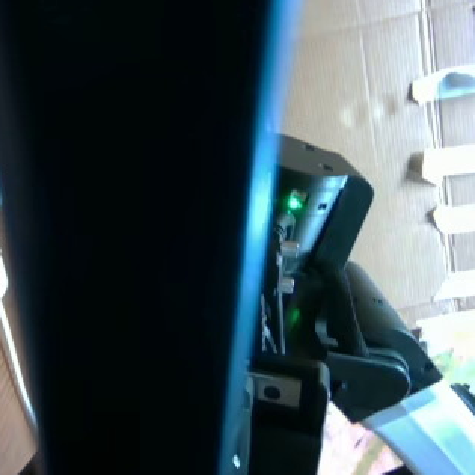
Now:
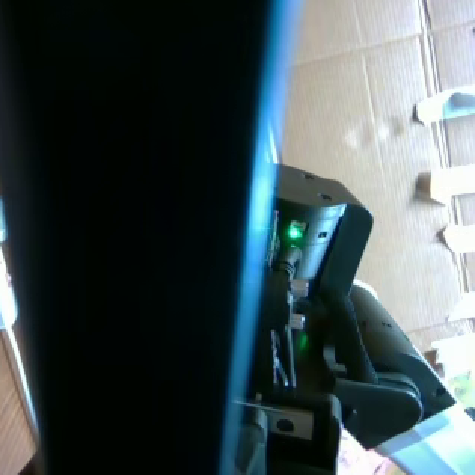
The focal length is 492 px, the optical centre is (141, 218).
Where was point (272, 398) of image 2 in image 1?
[259, 364]
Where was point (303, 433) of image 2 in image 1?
[290, 400]
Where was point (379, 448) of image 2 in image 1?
[365, 422]
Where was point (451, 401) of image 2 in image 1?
[438, 377]
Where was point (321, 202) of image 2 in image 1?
[323, 173]
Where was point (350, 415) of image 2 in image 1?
[339, 389]
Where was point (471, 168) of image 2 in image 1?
[463, 148]
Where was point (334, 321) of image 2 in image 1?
[327, 295]
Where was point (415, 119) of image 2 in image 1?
[410, 99]
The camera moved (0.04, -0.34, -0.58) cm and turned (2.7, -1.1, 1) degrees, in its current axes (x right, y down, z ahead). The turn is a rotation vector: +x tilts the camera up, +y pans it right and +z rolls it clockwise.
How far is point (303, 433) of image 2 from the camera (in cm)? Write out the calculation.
Same point in image 1: (290, 400)
Lens distortion: small
With the camera's turn undone = (290, 400) rotated by (-2.7, 1.1, -1) degrees = (307, 425)
Shift in y = 425 - 433 = -8 px, too small to triangulate
Depth ~ 18.6 cm
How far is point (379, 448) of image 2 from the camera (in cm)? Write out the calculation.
Same point in image 1: (365, 422)
Lens distortion: small
With the camera's turn undone = (365, 422) rotated by (-2.7, 1.1, -1) degrees = (385, 448)
Shift in x = 385 - 379 = 6 px, too small to triangulate
Depth ~ 28.0 cm
